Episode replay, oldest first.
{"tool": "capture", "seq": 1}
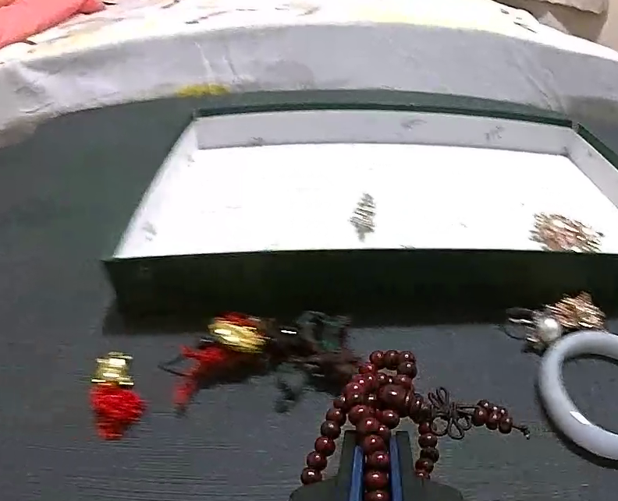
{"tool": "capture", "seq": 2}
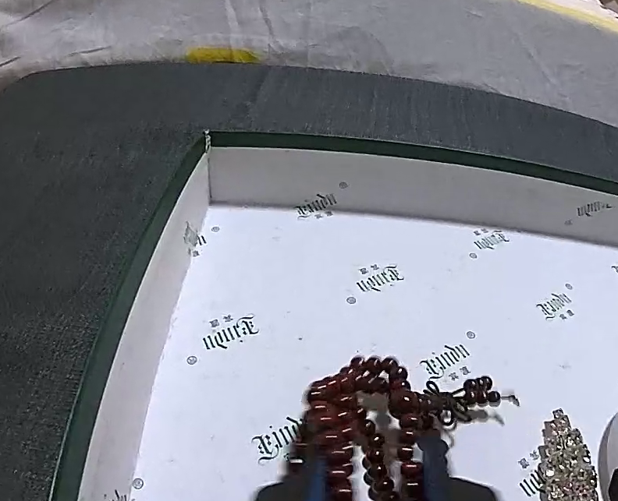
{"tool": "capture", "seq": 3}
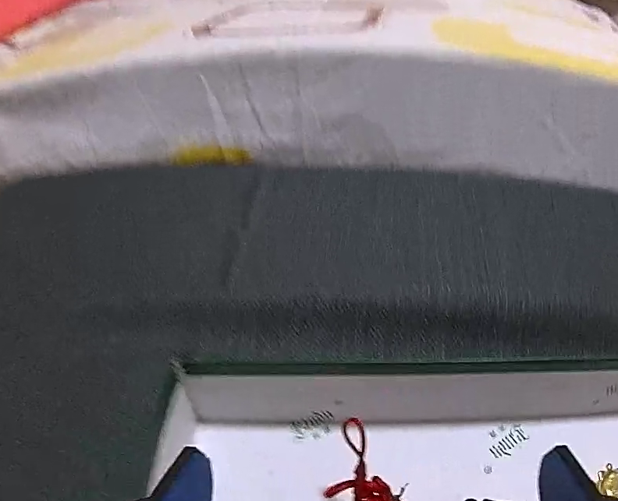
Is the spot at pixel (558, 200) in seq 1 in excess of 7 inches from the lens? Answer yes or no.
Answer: yes
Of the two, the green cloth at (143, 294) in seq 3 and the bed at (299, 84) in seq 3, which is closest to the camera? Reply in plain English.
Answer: It looks like the green cloth is nearer.
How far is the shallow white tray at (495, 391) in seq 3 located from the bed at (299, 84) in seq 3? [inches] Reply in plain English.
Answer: Best guess: 12.1 inches.
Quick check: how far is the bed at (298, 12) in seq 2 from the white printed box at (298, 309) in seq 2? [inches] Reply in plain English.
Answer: About 13.8 inches apart.
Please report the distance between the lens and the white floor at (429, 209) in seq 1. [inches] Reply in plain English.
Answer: Depth: 11.8 inches.
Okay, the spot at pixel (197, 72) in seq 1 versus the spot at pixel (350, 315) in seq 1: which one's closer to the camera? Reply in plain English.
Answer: Should be the spot at pixel (350, 315) in seq 1.
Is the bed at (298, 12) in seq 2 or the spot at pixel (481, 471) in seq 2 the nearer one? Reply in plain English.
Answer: Looks like the spot at pixel (481, 471) in seq 2.
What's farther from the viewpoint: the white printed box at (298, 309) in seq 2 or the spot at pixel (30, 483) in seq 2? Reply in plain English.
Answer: The white printed box at (298, 309) in seq 2 is the more distant one.
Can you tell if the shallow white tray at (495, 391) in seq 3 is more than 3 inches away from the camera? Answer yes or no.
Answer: yes
